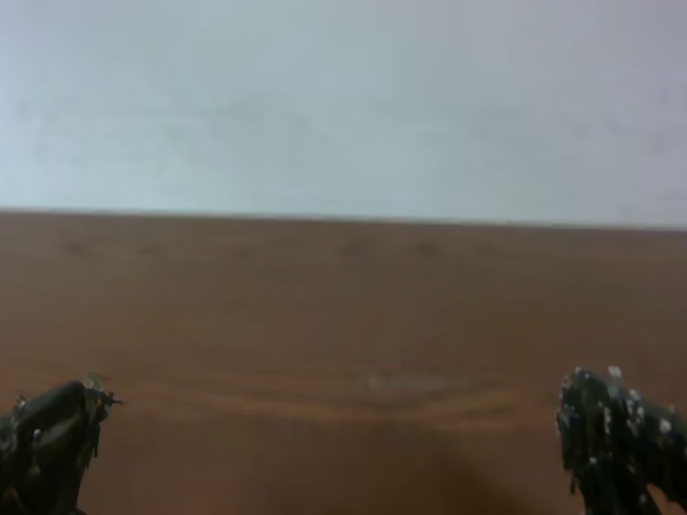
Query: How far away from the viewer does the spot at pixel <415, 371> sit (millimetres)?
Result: 378 mm
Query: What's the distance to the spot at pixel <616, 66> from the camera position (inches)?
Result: 21.4 in
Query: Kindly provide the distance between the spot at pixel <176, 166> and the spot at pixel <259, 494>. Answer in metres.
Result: 0.448 m
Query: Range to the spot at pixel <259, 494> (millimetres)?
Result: 277 mm
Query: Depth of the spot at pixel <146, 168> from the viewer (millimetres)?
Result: 600 mm
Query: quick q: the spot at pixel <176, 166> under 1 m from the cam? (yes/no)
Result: Yes
